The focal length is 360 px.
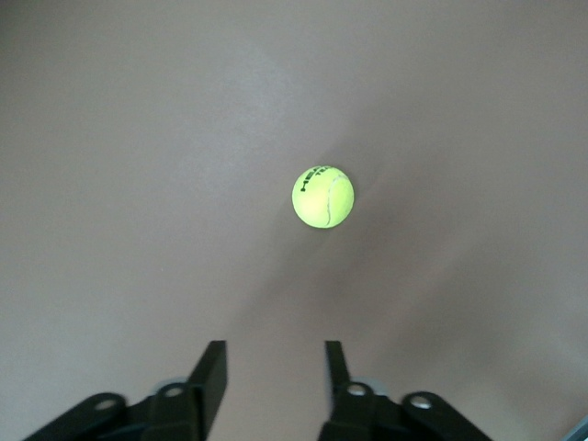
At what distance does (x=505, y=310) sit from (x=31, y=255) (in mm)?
576

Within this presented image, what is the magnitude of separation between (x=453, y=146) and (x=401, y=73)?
100 millimetres

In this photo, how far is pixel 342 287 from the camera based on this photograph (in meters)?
0.430

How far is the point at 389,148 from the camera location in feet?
1.316

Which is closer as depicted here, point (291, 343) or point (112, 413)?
point (112, 413)

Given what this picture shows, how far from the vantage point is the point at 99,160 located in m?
0.395

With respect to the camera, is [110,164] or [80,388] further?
[80,388]

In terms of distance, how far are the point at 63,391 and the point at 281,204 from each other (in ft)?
1.197

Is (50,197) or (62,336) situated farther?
(62,336)

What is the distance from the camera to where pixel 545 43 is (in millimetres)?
384

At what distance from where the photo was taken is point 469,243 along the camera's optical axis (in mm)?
423

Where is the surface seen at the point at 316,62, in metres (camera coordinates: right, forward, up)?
(0.021, 0.382, 0.175)

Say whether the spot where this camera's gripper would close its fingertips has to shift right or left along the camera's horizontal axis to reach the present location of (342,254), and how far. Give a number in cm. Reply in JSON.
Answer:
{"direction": "right", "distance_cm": 6.4}

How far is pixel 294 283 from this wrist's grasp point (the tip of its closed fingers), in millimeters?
264

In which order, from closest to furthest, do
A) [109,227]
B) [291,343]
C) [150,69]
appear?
[150,69], [109,227], [291,343]

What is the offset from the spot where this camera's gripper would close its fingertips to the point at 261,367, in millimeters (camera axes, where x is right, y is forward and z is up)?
(-34, 282, -118)

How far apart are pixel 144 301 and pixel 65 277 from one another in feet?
0.316

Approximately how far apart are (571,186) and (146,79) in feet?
1.631

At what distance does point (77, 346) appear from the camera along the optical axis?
0.436 meters

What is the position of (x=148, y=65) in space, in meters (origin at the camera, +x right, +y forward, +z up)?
(-0.159, 0.379, 0.170)

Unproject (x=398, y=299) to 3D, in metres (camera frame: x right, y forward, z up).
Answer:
(0.124, 0.434, -0.092)

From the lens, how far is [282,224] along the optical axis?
0.414m

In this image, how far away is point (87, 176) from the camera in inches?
15.69

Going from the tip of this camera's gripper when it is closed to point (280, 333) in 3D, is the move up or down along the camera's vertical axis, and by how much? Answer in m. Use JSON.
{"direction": "down", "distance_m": 0.073}

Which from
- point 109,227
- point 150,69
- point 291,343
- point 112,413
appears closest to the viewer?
point 112,413

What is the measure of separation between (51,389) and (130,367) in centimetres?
10.4

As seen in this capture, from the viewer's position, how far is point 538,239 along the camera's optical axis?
42.4 centimetres
